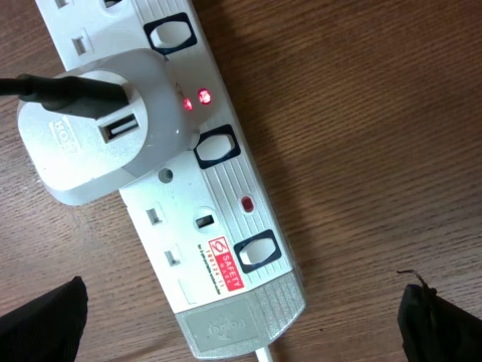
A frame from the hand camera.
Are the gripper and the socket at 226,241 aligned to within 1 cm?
no
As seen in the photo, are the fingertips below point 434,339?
no
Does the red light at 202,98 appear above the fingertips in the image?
yes
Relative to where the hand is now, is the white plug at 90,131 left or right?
left
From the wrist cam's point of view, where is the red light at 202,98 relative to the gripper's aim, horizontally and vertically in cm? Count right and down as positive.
[-2.0, -4.3]
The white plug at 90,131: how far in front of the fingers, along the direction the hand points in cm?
4.5
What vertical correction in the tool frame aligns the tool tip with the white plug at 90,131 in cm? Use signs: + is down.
-3.8
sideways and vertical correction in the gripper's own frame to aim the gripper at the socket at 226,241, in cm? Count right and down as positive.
[-0.9, 2.1]
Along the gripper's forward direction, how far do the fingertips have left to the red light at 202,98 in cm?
8.1
